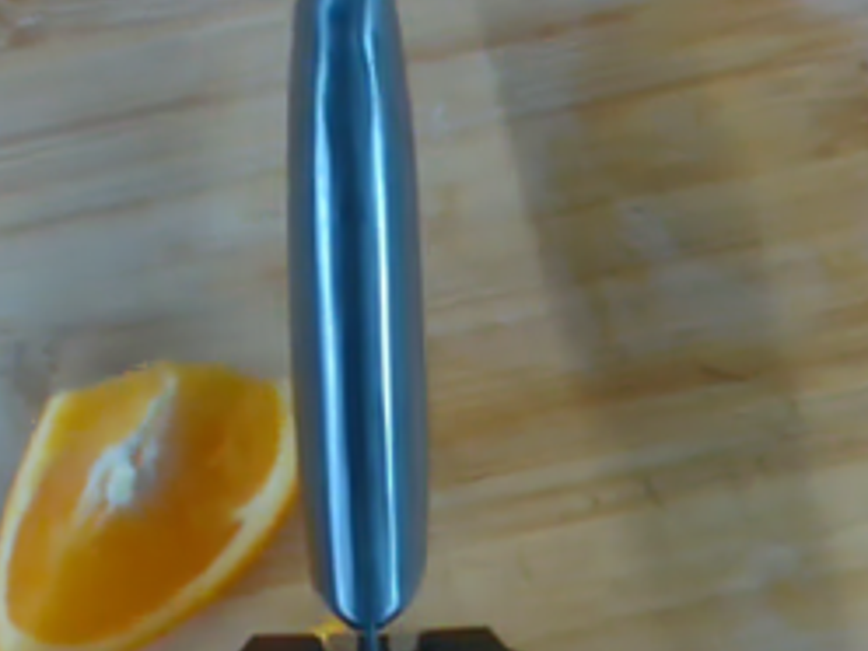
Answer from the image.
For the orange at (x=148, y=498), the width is 5.1 centimetres.
